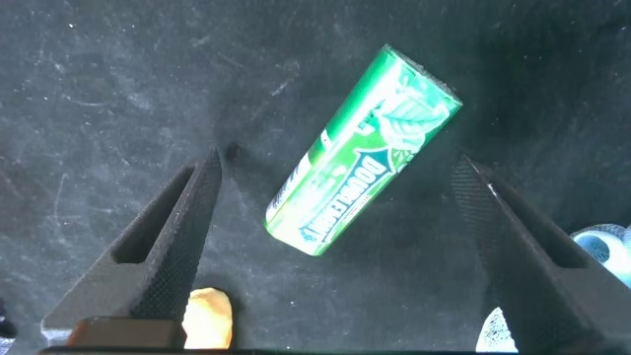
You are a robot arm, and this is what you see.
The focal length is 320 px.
Prompt: Edge to edge, how wide is the green pack located at (399, 105) (cm)?
Response: 2.8

Prompt: Estimate the actual length of the green pack located at (399, 105). (Unit: cm)
Response: 7.9

